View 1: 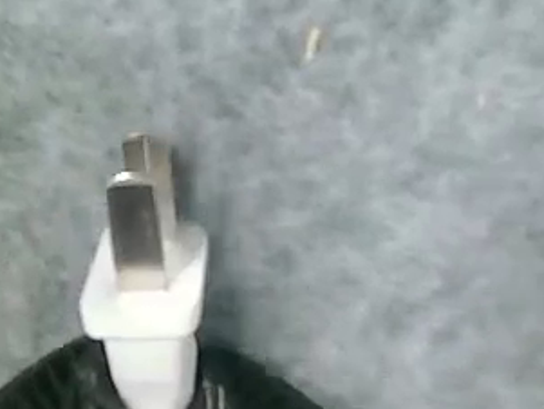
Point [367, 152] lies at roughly 11.2cm from the camera.
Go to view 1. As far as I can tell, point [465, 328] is 12.0cm from the camera.
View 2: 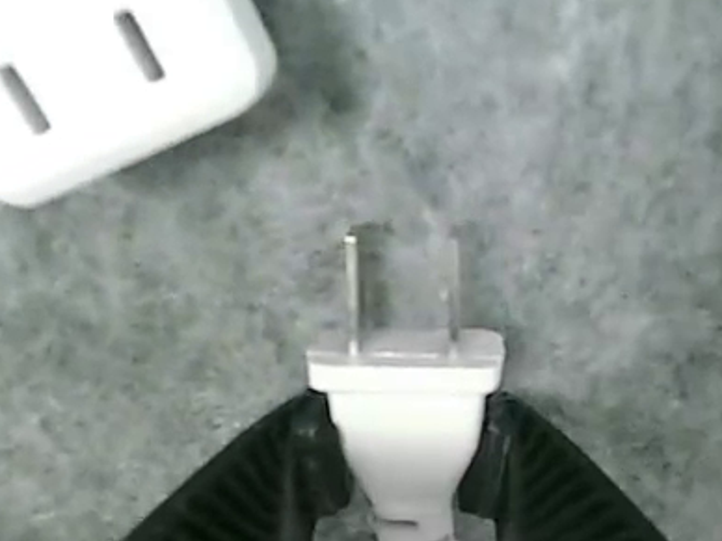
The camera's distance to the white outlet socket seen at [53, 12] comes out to 7.7cm.
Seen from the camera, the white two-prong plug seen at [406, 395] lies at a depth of 10.3cm.
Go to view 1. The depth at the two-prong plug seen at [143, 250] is 10.2cm.
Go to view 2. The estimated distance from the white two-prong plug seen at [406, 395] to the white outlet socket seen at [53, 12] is 5.6cm.
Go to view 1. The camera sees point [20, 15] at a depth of 11.1cm.
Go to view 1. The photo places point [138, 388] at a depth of 10.9cm.
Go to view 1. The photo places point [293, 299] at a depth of 12.1cm.
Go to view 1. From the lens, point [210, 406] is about 11.1cm away.
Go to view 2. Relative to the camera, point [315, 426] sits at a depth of 10.5cm.
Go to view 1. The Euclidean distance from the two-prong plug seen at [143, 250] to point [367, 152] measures 3.3cm.
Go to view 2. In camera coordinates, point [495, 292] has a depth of 10.6cm.
